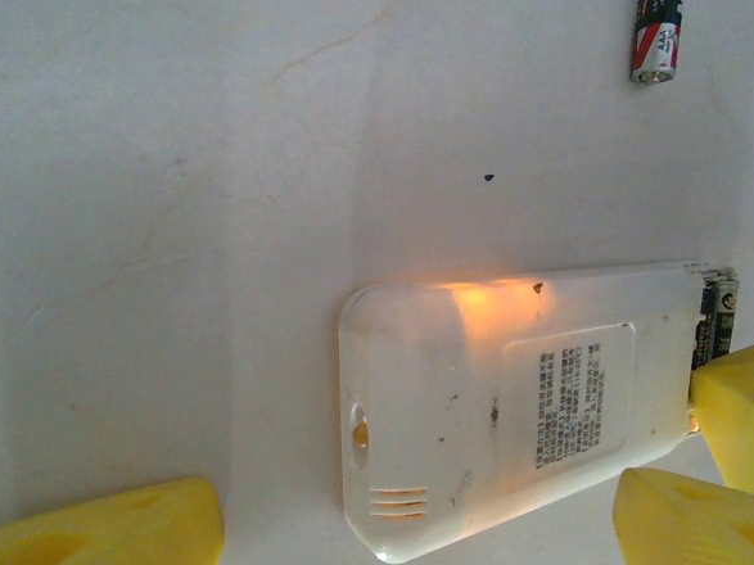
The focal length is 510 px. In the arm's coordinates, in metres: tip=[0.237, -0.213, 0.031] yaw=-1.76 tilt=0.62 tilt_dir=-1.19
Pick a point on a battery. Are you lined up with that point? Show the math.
Battery: pixel (658, 18)
Spot straight below the gripper: (412, 495)
Gap right in the image ≈ 0.076 m
Gap up in the image ≈ 0.100 m
Image right, in the arm's axes = (cos(yaw), sin(yaw)) = (cos(-1.76), sin(-1.76)) = (-0.188, -0.982)
Image up, in the arm's axes = (-sin(yaw), cos(yaw)) = (0.982, -0.188)
Move = gap right × image right + gap up × image up = 0.076 × (-0.188, -0.982) + 0.100 × (0.982, -0.188) = (0.084, -0.093) m
New position = tip + move = (0.237, -0.213) + (0.084, -0.093) = (0.321, -0.306) m
Length of the move = √(0.084² + (-0.093)²) = 0.125 m
Lined up (within 0.02 m)? 0.125 ≥ 0.02, so no
